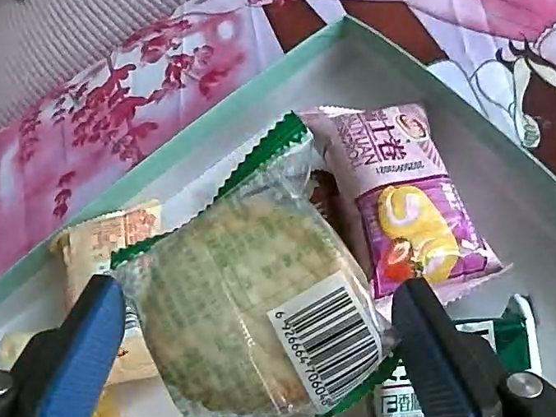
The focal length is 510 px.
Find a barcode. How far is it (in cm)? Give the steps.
Position in the image: (327, 332)
Endpoints: (293, 363), (371, 319)
Size in the image = √((371 − 293)² + (363 − 319)²) = 90 px
Physical size ≈ 1.9 cm
Depth = focal length × physical size ÷ size in the image = 510 × 1.9 ÷ 90 = 10.8 cm
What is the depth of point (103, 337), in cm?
9.6
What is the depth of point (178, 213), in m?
0.273
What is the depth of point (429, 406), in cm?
8.4
